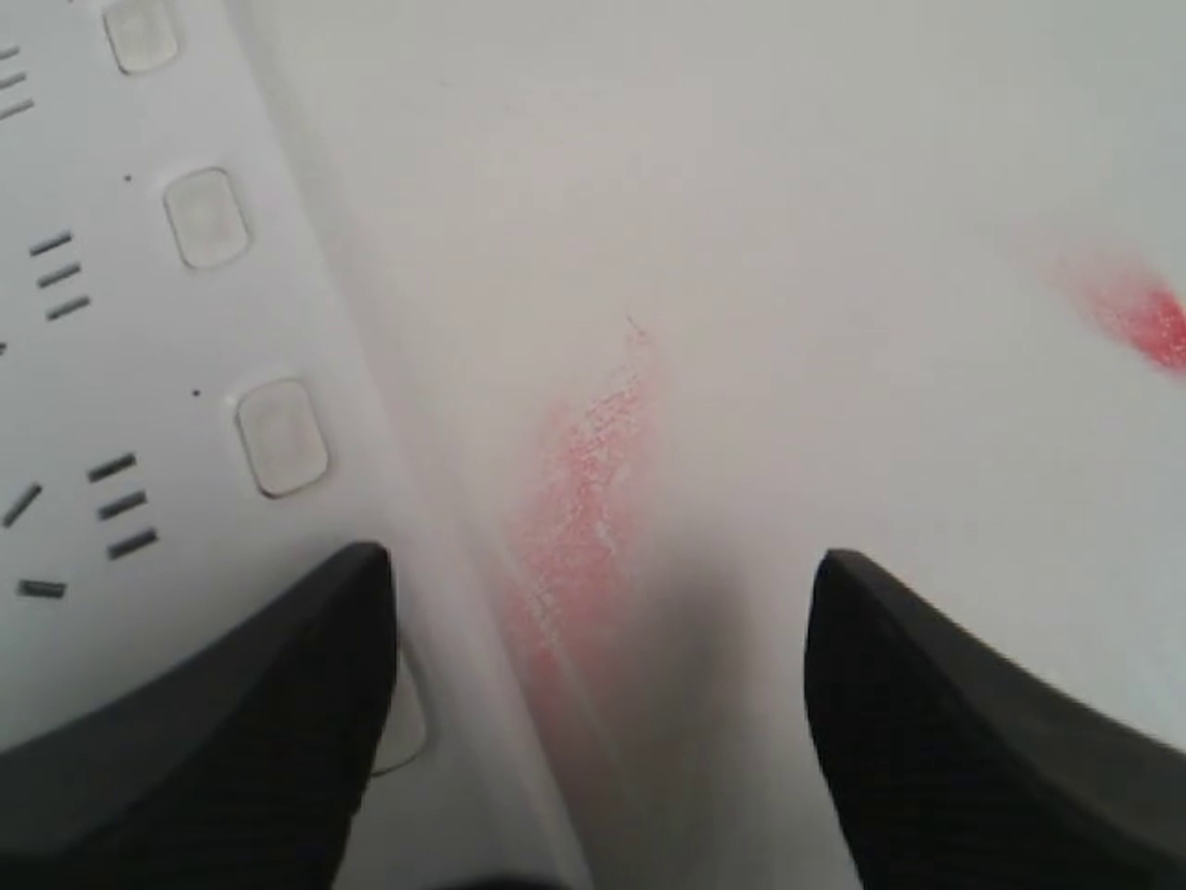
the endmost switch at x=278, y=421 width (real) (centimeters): 1
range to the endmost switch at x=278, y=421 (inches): 6
